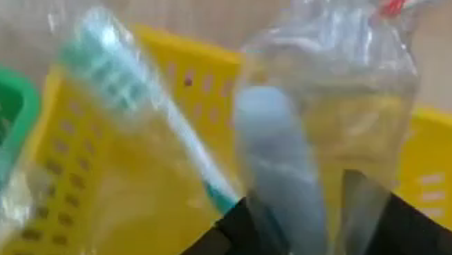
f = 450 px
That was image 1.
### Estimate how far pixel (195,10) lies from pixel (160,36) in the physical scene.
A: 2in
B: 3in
B

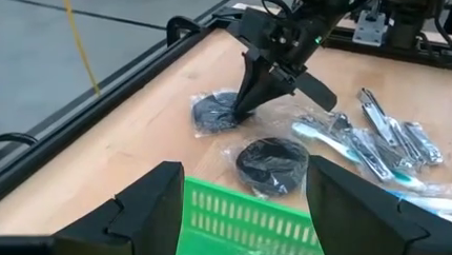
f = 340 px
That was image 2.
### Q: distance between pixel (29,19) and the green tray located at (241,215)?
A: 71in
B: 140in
B

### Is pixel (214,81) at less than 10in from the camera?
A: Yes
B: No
B

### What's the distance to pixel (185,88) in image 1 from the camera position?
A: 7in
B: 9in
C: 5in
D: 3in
A

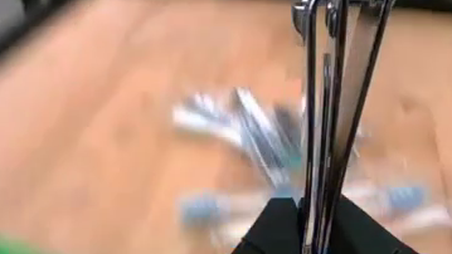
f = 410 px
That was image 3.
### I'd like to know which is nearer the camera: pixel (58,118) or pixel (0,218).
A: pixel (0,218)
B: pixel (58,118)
A

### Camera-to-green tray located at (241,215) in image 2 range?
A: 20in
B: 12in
B

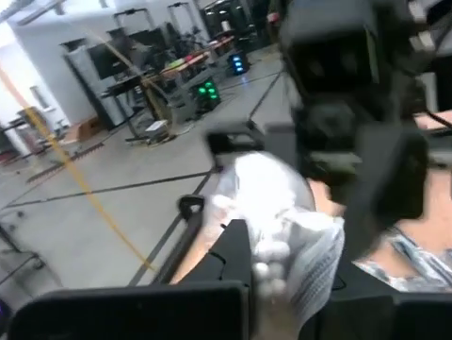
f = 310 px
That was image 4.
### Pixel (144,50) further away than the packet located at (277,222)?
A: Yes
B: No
A

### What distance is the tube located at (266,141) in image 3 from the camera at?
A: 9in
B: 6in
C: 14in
C

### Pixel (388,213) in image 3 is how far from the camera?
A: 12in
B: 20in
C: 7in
A

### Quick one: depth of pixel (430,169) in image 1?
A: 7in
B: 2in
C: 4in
A

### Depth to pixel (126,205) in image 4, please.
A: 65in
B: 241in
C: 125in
C

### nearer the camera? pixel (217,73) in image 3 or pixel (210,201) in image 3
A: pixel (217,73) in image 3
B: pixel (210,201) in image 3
B

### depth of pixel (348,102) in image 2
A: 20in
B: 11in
A

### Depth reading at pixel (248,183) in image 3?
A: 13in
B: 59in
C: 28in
A

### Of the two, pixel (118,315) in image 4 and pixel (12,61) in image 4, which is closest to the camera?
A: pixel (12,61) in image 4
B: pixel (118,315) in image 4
B

